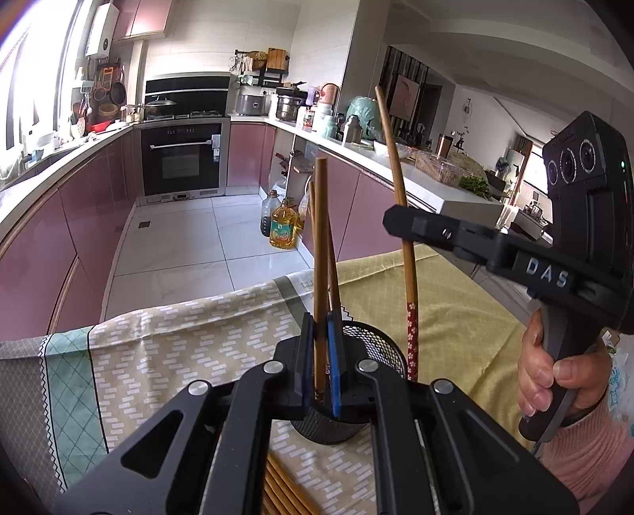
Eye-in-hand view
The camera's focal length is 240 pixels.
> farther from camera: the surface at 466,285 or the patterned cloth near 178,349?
surface at 466,285
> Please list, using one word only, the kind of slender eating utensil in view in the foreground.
Chopsticks
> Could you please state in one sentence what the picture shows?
The picture shows a black gripper over a cloth-covered table with wooden chopsticks in a black mesh holder, while a hand holds another dark device at the right and a kitchen is visible behind.
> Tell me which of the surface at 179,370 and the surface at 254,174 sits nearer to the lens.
surface at 179,370
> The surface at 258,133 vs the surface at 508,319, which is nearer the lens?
surface at 508,319
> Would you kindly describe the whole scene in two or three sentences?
The scene is a bright kitchen with pinkish-purple cabinets, pale countertops, a built-in oven and a light tiled floor. In the foreground, a table with a patterned covering holds a black mesh container with wooden sticks standing in it, and the jaws of a black gripper extend into view. On the right, a person's hand grips a black handheld device marked with white lettering.
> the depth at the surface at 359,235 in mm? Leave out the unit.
1056
